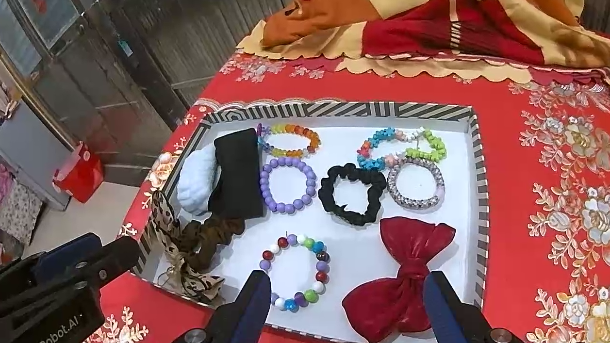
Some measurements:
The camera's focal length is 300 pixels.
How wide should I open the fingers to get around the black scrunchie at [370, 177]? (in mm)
60 millimeters.
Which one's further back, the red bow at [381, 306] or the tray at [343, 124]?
The tray.
